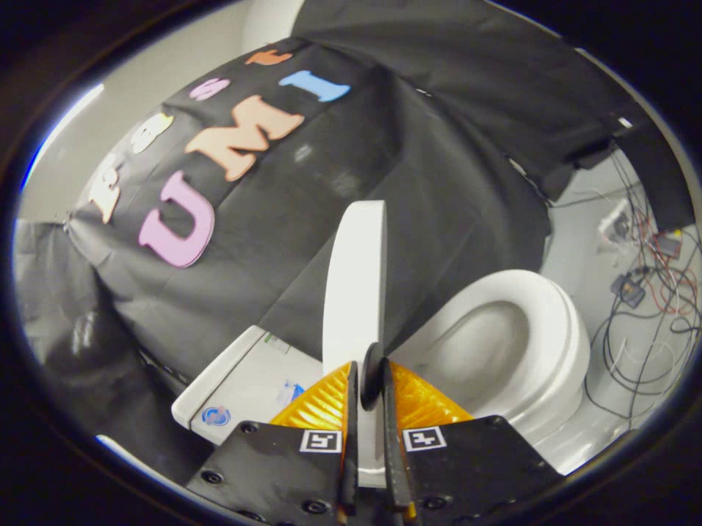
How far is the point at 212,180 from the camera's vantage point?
62.5 centimetres

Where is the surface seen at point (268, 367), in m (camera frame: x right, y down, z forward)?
(-0.150, 0.209, 0.371)

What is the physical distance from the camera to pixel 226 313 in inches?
25.35

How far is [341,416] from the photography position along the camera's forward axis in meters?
0.083

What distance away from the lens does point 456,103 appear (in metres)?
0.677

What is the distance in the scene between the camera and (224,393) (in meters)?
0.263

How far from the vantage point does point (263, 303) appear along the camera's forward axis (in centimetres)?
65.5

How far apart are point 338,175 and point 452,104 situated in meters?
0.615

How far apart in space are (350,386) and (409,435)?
0.174 feet

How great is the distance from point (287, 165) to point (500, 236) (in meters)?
0.740

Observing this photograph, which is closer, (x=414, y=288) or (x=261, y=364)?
(x=261, y=364)

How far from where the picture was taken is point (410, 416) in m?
0.080

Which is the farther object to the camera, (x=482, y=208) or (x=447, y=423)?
(x=482, y=208)

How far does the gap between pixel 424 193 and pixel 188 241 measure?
77.4 cm

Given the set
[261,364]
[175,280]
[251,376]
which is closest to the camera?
[251,376]

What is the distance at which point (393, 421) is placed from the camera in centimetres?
7.6

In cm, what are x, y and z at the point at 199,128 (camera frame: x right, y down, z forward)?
(-55.5, -55.7, 58.7)
